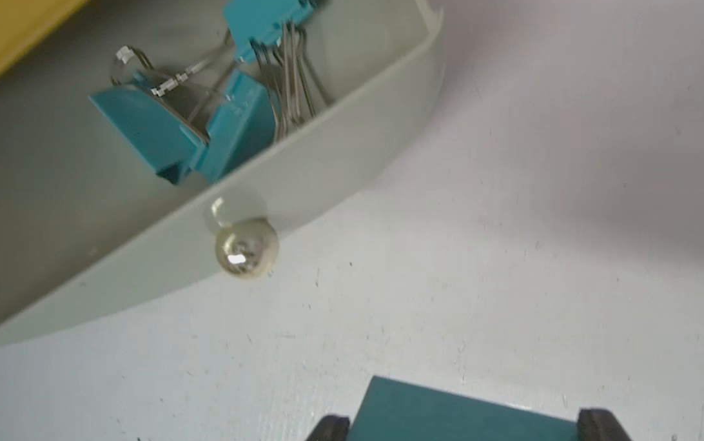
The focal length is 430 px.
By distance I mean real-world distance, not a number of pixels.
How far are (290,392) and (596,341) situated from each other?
14.7cm

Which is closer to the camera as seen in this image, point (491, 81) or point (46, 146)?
point (491, 81)

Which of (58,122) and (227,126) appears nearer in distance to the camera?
(227,126)

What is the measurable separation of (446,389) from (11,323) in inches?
6.31

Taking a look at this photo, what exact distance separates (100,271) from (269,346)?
0.103 metres

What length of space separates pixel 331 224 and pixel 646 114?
150mm

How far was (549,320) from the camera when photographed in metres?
0.174

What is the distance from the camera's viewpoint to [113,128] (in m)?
0.235

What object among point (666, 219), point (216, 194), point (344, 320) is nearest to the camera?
point (216, 194)

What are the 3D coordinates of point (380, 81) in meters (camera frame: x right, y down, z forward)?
(0.008, -0.033, 0.108)

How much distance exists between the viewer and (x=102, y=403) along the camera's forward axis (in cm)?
29.2

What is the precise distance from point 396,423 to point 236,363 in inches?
6.71

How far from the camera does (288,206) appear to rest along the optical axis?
0.570 ft

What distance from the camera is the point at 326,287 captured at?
0.731 ft

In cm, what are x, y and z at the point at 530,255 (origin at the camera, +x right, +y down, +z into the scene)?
(7.7, 1.4, 17.7)

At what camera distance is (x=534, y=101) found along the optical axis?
0.580ft

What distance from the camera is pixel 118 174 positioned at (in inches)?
9.26

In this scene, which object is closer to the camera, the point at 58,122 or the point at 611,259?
the point at 611,259

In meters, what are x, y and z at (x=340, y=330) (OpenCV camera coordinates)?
(-0.003, 0.049, 0.219)

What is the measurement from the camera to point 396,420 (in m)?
0.094

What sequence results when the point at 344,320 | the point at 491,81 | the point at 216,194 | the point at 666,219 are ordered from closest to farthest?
the point at 216,194 → the point at 666,219 → the point at 491,81 → the point at 344,320

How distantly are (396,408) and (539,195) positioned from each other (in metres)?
0.116

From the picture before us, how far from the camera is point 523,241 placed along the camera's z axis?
0.587 feet
